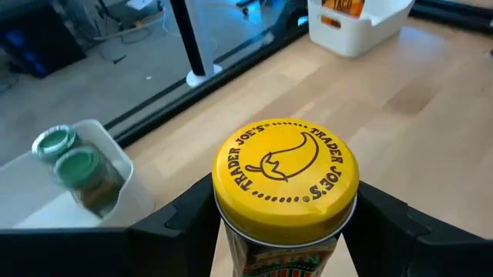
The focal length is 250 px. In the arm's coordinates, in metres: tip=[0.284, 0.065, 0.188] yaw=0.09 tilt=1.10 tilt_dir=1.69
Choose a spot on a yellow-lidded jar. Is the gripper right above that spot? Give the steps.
Yellow-lidded jar: at (285, 178)
Going straight down, the gripper lands at: (271, 184)
Error right in the picture ~ 0.004 m
Error up in the picture ~ -0.016 m (measured in the arm's xy plane; from this camera angle, the point appears above the landing spot)
Picture right, in the arm's axes = (cos(yaw), sin(yaw)) = (cos(0.09), sin(0.09)) = (0.996, 0.090)
Picture up, in the arm's axes = (-sin(yaw), cos(yaw)) = (-0.090, 0.996)
Move = error right * picture right + error up * picture up = 0.004 * (0.996, 0.090) + (-0.016) * (-0.090, 0.996) = (0.005, -0.016) m
New position = tip + move = (0.284, 0.065) + (0.005, -0.016) = (0.289, 0.049) m
Distance to move = sqrt(0.005**2 + (-0.016)**2) = 0.017 m
Lined up (within 0.02 m)? 0.017 < 0.02, so yes
